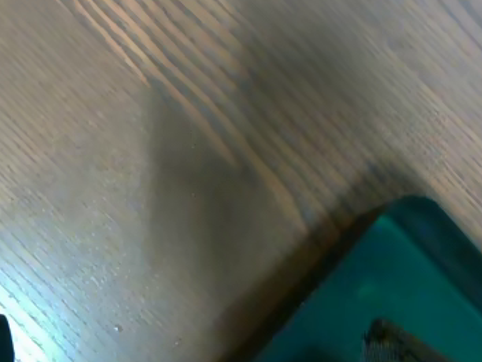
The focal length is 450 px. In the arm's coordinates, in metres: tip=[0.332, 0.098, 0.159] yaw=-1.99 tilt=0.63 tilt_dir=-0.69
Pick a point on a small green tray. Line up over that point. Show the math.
Small green tray: at (414, 277)
Where the gripper would land: (129, 283)
Error right in the image: about 0.181 m
Error up in the image: about 0.003 m
Image right, in the arm's axes = (cos(yaw), sin(yaw)) = (cos(-1.99), sin(-1.99)) = (-0.407, -0.913)
Image up, in the arm's axes = (-sin(yaw), cos(yaw)) = (0.913, -0.407)
Move = error right * image right + error up * image up = 0.181 * (-0.407, -0.913) + 0.003 * (0.913, -0.407) = (-0.071, -0.166) m
New position = tip + move = (0.332, 0.098) + (-0.071, -0.166) = (0.261, -0.068) m
Length of the move = sqrt((-0.071)^2 + (-0.166)^2) = 0.181 m
Already lined up (within 0.02 m)? 0.181 >= 0.02, so no
